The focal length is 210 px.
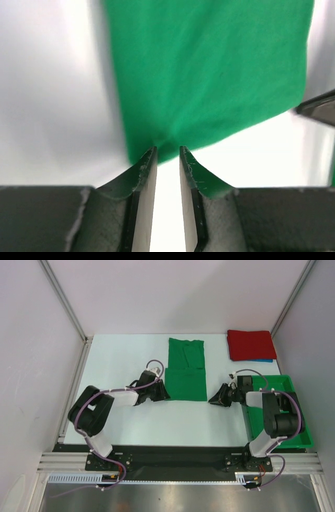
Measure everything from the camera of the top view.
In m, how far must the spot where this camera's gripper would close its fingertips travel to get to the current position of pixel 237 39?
0.107

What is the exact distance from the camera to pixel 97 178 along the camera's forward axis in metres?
0.136

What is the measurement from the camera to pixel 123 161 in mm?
144

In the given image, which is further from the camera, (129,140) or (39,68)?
(129,140)

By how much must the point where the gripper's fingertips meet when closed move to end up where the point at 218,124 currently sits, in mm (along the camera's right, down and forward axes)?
(44, -20, 22)

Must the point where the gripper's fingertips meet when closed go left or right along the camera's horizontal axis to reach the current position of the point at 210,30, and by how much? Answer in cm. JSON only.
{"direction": "right", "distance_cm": 3.2}

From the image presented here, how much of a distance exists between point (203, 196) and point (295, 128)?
0.277 meters

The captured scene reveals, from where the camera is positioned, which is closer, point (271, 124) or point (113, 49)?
point (113, 49)

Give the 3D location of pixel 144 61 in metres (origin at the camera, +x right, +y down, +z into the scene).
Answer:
(-0.014, -0.039, 0.124)

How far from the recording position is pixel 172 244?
193 mm

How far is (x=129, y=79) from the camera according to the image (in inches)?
4.84

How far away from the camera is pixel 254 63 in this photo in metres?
0.189

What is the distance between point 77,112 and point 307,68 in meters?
0.282

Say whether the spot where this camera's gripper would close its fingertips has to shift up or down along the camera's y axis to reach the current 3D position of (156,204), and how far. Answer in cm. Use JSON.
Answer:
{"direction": "down", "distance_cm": 4.7}

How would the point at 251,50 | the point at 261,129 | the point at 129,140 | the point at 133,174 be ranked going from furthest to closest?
the point at 261,129
the point at 251,50
the point at 129,140
the point at 133,174

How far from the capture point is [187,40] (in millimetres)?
133

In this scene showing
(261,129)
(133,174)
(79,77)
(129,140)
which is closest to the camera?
(133,174)

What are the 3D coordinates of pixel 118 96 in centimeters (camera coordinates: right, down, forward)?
(-3.1, -1.9, 12.9)

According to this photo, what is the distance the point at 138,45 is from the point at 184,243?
187mm

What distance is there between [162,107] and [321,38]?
0.266m

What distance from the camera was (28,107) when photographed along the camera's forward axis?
106 millimetres

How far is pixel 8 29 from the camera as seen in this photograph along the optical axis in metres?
0.095

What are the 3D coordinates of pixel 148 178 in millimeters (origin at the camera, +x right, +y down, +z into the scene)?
(-9, 25, 100)

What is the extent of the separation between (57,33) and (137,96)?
5.3cm

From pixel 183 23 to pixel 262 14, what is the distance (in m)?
0.098

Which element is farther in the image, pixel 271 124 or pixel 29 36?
pixel 271 124

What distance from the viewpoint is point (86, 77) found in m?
0.118
